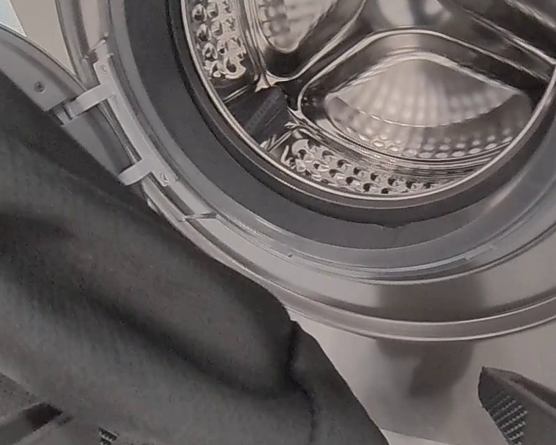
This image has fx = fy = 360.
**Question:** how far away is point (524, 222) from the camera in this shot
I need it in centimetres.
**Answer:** 17.0 cm, roughly.

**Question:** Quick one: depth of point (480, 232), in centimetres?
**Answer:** 18.9 cm from the camera.

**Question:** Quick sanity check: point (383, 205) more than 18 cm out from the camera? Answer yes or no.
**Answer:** yes

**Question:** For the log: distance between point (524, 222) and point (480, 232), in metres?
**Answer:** Close to 0.026 m.

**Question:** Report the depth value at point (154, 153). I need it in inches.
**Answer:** It's roughly 12.5 in from the lens.

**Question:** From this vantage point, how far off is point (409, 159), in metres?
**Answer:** Roughly 0.495 m.

